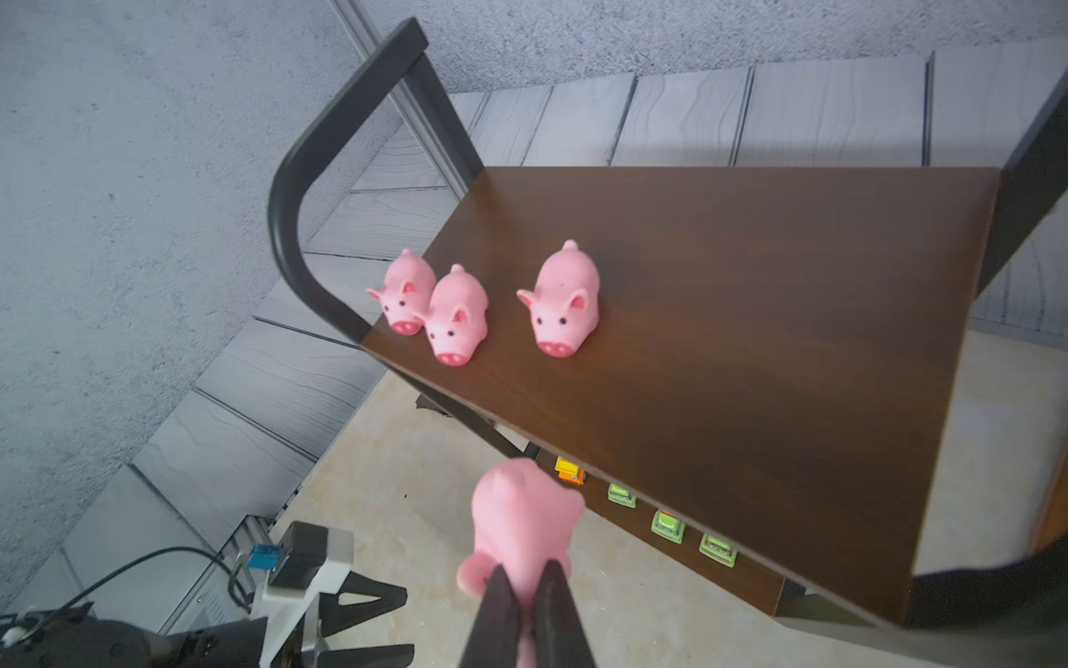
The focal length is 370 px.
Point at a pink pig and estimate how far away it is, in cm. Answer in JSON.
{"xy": [402, 298], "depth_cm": 21.5}
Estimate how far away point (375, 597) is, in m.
0.340
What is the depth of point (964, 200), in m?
0.143
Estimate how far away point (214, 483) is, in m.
0.618
